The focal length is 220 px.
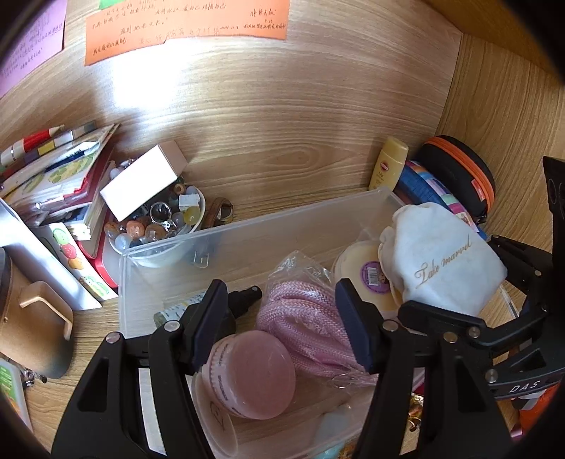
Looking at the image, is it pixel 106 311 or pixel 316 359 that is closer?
pixel 316 359

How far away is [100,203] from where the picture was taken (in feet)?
0.449

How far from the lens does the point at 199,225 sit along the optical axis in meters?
0.189

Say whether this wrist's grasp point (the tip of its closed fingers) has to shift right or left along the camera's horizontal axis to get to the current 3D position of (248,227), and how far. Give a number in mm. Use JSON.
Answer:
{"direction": "left", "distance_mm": 25}

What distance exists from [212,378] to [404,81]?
392 mm

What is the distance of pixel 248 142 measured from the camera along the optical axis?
0.764ft

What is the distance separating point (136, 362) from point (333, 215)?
0.185m

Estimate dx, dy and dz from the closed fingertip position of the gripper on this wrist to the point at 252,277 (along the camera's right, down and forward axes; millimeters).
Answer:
(-30, 13, 77)

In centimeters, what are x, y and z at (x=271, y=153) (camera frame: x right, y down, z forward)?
(-1.4, -9.1, 25.3)

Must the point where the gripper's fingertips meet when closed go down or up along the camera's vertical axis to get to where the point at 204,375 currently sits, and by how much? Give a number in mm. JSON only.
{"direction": "down", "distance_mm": 51}

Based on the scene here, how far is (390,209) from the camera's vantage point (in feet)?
0.688

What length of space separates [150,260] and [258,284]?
10.2 cm

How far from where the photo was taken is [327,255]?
23.6 cm

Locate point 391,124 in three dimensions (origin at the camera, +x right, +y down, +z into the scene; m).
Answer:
(0.168, -0.161, 0.277)

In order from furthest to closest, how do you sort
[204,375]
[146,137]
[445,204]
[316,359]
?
1. [445,204]
2. [146,137]
3. [316,359]
4. [204,375]

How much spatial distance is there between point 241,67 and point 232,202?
169 mm

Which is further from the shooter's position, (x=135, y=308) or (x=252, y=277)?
(x=252, y=277)

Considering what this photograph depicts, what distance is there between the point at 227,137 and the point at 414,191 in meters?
0.264

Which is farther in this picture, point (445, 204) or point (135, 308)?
point (445, 204)

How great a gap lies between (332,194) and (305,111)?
5.56 inches

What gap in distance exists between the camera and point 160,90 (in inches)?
6.11

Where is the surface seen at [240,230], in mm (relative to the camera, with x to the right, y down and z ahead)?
(-32, 2, 161)

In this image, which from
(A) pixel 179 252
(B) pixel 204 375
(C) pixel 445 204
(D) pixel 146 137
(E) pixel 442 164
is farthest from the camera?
(E) pixel 442 164

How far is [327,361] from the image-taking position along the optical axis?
12.9 centimetres

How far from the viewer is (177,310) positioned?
0.411 feet

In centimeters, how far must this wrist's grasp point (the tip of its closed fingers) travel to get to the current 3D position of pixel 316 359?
6.3

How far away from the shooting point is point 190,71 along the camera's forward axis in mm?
154
